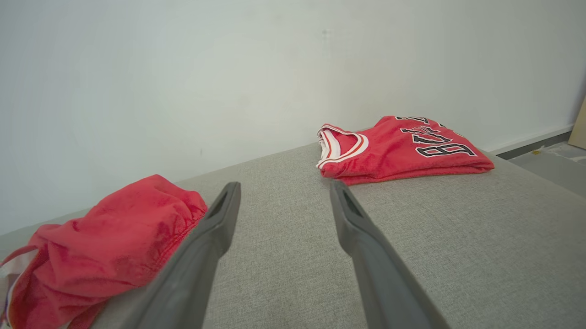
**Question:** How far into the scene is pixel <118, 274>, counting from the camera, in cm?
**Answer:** 18.9 centimeters

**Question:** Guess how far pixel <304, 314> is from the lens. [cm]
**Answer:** 17.7 centimeters

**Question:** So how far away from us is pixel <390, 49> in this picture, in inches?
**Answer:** 22.0 inches

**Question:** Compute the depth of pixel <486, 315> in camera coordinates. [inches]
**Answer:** 6.0 inches

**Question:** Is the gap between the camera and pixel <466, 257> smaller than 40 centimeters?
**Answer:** yes

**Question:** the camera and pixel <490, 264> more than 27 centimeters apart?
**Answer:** no

